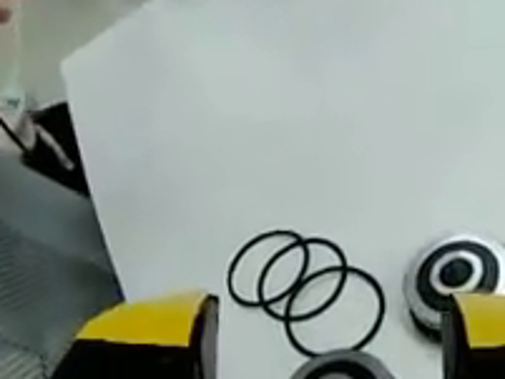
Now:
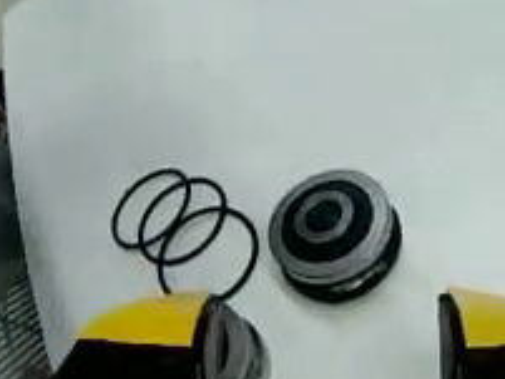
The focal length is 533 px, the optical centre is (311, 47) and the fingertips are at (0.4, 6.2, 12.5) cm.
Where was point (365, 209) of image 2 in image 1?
[492, 265]
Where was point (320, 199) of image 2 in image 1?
[451, 258]
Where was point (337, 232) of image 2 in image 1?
[471, 287]
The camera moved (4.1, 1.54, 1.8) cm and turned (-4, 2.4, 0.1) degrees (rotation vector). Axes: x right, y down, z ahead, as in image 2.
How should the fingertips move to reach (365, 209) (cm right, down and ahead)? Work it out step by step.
Match in image 1: (492, 265)
Lens distortion: too large to triangulate
Estimated depth ≈ 16.2 cm
Right of the camera ≈ 1.7 cm
Down from the camera ≈ 5.1 cm
Offset = (right, down, depth) − fingertips = (1.7, 5.1, 16.2) − (0.4, 6.2, 12.5) = (1.3, -1.1, 3.7) cm
Would closing now pinch that exact spot? no
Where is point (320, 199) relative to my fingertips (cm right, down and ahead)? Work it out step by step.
Match in image 1: (451, 258)
Lens distortion: too large to triangulate
Estimated depth ≈ 17.0 cm
Right of the camera ≈ 0.3 cm
Down from the camera ≈ 5.0 cm
Offset = (right, down, depth) − fingertips = (0.3, 5.0, 17.0) − (0.4, 6.2, 12.5) = (-0.1, -1.2, 4.5) cm
Would closing now pinch that exact spot? no
